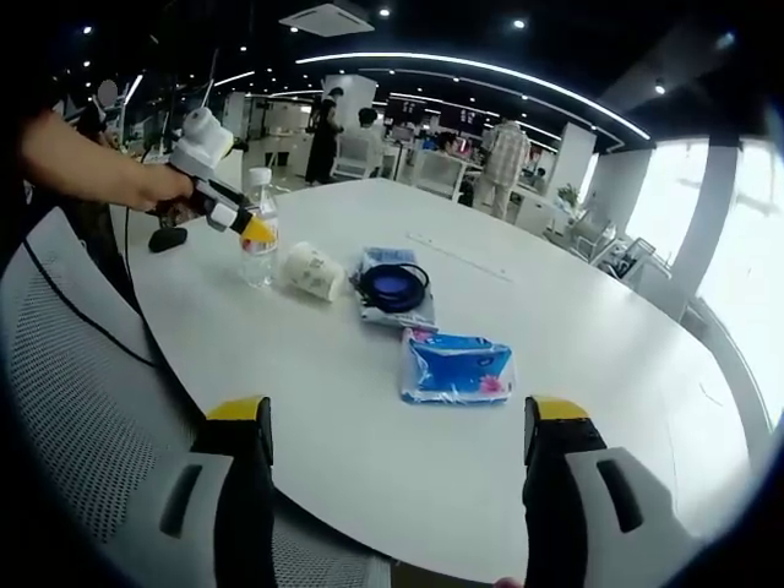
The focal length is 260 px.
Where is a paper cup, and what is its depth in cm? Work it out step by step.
Position in the image: (309, 268)
Edge pixels: (305, 289), (322, 254)
Apparent span = sqrt((322 - 305)^2 + (289 - 254)^2) = 39 px
Physical span ≈ 5.5 cm
Depth = focal length * physical span / apparent span = 260 * 5.5 / 39 = 36.7 cm
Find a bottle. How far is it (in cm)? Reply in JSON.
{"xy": [260, 256], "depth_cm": 32.7}
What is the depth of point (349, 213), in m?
0.703
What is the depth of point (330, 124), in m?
2.844
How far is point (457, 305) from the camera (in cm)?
43.1
